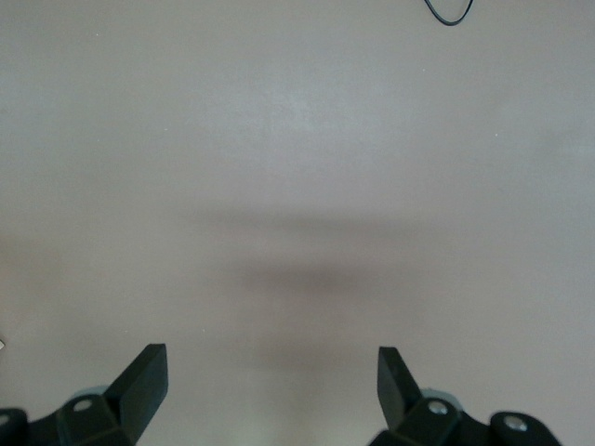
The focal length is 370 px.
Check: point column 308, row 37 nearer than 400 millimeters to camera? Nope
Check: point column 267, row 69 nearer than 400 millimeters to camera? Nope
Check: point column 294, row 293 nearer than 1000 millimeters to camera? Yep
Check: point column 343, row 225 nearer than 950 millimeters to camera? Yep
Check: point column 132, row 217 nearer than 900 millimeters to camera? Yep
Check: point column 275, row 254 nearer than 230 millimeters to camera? Nope
